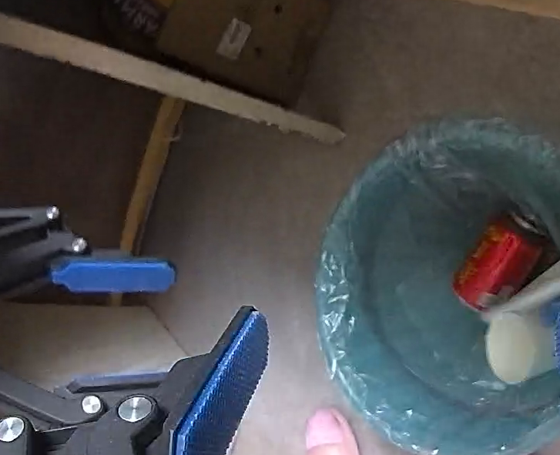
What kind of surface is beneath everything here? A plain greyish-brown floor
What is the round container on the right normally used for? It is normally used for collecting rubbish.
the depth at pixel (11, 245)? Approx. 20.2 centimetres.
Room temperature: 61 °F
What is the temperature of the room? The room temperature is 61 °F.
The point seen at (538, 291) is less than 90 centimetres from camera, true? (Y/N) Y.
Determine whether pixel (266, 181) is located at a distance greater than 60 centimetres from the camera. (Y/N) Y.
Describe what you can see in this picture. A black gripper with blue pads reaches in from the left, and a round bin with a greenish-blue plastic liner stands on the right. Inside the bin are a red can and some pale items. A wooden shelf or frame with a cardboard box is at the top left, and a fingertip shows at the bottom edge.
